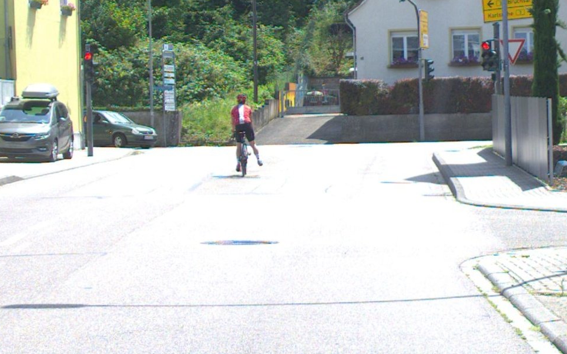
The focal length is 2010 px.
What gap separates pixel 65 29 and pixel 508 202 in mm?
34217

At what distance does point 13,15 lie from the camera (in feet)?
195

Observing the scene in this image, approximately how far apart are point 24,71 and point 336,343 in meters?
47.4

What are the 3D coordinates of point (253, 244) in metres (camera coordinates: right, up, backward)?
(-0.32, -0.73, -21.91)

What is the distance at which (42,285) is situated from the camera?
17006mm

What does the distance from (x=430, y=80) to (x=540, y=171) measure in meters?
39.5

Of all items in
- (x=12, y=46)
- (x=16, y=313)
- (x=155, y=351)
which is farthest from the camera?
(x=12, y=46)

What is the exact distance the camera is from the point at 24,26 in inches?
2332

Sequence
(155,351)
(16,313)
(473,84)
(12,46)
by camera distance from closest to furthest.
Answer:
1. (155,351)
2. (16,313)
3. (12,46)
4. (473,84)

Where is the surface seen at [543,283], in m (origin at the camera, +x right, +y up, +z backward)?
(2.11, -0.86, -16.36)

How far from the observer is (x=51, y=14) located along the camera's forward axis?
200 ft

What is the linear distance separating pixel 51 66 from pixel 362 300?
4620cm

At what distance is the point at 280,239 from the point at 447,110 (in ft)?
186

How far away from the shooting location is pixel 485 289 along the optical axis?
16509mm

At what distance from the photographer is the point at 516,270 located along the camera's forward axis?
59.1 ft

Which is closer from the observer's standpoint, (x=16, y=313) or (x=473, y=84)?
(x=16, y=313)

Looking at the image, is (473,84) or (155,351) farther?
(473,84)

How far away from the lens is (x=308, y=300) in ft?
51.1

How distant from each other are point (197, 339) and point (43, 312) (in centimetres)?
201

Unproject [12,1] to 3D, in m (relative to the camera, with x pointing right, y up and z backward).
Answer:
(-8.00, 5.14, -59.33)

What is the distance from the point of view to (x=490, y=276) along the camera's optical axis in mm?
17972

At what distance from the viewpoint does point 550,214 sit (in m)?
27.6
